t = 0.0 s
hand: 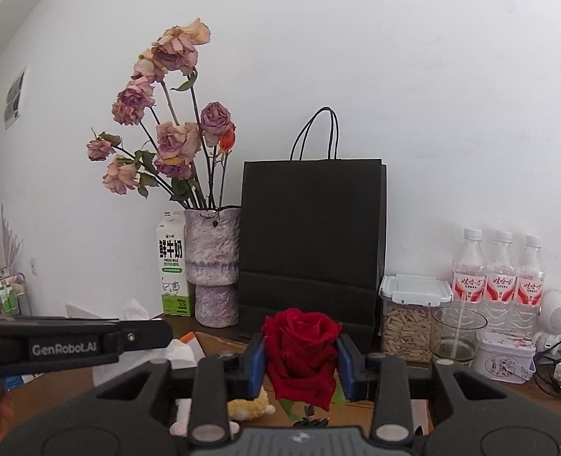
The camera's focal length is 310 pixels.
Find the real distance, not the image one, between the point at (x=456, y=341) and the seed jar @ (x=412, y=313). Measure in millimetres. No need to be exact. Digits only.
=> 84
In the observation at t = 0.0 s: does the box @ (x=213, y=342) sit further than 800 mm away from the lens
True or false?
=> false
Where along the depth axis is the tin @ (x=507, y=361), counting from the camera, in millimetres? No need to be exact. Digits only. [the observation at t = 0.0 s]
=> 357
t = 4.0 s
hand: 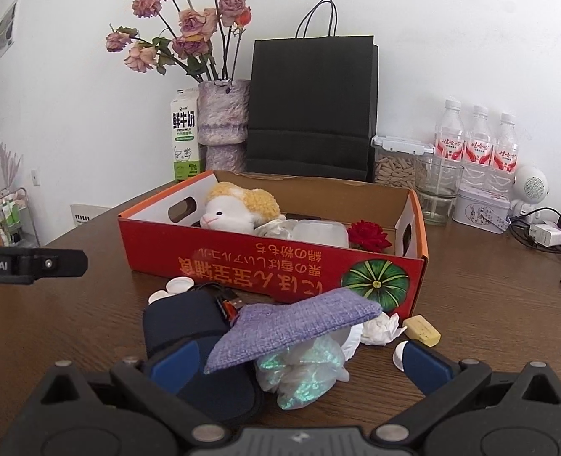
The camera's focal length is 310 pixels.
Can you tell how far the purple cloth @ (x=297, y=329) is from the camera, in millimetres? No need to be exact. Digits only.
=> 151
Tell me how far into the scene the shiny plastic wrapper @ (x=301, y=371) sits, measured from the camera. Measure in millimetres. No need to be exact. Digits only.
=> 159
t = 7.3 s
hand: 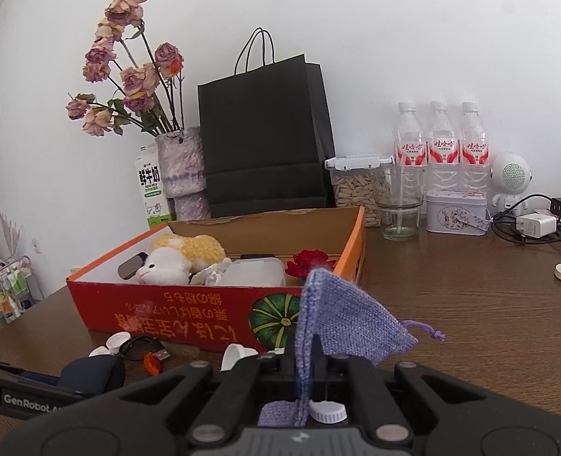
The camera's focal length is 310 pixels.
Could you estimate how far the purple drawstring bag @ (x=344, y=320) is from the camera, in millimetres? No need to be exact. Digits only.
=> 129
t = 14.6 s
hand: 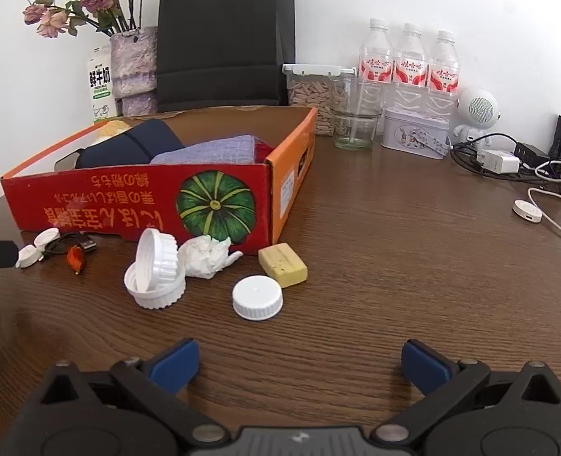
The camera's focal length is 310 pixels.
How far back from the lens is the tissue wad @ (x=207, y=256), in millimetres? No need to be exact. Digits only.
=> 202
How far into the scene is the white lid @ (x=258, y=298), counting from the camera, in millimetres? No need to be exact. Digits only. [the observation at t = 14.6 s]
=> 176
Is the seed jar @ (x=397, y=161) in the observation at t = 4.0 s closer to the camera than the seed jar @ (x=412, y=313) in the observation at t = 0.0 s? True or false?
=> false
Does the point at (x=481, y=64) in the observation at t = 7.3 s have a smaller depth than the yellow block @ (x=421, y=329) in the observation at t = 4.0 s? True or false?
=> false
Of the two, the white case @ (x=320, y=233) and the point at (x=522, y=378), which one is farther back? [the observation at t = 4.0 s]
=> white case @ (x=320, y=233)
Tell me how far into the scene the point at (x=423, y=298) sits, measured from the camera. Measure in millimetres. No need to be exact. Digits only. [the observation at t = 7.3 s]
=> 296
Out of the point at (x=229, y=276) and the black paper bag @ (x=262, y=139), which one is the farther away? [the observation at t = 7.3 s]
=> black paper bag @ (x=262, y=139)
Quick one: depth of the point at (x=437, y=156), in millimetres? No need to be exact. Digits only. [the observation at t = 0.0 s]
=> 511
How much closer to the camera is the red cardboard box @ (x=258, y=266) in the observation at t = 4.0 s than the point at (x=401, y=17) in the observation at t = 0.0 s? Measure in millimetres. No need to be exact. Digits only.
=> 215
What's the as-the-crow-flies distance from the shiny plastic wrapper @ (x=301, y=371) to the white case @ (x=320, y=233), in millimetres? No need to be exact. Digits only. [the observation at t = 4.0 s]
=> 203
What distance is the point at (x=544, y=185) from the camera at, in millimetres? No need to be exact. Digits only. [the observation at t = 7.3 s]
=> 473
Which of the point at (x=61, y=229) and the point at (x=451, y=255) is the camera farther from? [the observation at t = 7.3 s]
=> point at (x=61, y=229)
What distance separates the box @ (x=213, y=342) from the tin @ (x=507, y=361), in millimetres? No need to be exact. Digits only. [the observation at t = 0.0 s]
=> 457
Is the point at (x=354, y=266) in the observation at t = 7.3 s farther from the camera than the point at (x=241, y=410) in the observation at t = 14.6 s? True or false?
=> true
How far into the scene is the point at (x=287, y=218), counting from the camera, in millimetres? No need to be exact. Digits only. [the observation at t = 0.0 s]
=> 529
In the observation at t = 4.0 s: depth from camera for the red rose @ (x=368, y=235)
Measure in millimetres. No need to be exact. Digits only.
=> 382
